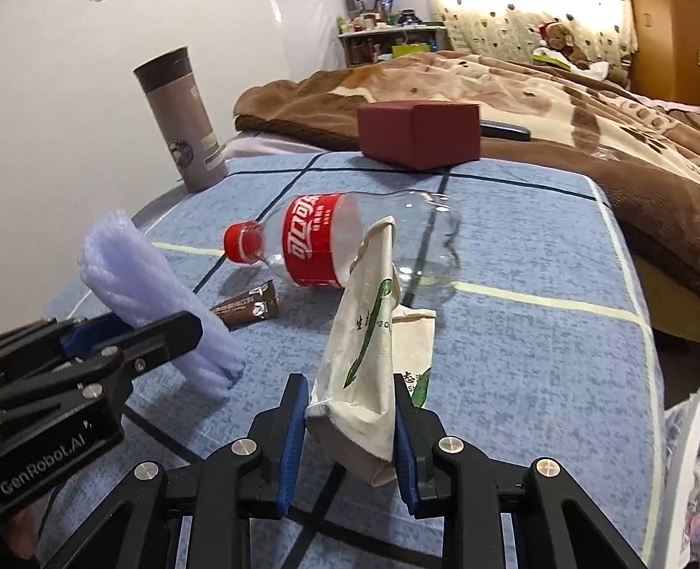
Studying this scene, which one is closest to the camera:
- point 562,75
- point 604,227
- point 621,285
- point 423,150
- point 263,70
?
point 621,285

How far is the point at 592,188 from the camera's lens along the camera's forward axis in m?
0.259

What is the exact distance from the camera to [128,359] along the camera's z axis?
96mm

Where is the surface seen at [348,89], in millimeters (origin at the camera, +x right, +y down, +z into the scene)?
(0, -499, 733)

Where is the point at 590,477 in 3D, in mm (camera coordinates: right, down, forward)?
(110, 84, 98)

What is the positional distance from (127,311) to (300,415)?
8.6 cm

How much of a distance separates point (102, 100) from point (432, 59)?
1.327 m

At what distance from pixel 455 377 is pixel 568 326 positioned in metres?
0.078

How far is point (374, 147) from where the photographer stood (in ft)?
1.104

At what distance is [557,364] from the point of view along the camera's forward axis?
14.4 cm

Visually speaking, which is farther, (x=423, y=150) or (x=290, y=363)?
(x=423, y=150)

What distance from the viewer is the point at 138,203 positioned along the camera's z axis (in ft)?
3.332

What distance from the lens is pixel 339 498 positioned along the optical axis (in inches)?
4.70

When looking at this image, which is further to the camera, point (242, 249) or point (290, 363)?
point (242, 249)

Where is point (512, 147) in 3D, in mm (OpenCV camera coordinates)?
(268, -230, 461)

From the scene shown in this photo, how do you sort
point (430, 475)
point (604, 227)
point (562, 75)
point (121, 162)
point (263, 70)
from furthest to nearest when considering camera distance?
point (263, 70), point (562, 75), point (121, 162), point (604, 227), point (430, 475)

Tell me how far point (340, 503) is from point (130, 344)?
108mm

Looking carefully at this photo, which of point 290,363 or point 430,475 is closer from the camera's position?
point 430,475

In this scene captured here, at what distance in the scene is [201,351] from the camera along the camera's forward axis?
146 mm

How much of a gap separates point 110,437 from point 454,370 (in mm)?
151

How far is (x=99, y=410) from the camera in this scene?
0.065 meters

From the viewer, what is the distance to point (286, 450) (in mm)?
76

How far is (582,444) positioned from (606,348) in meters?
0.061
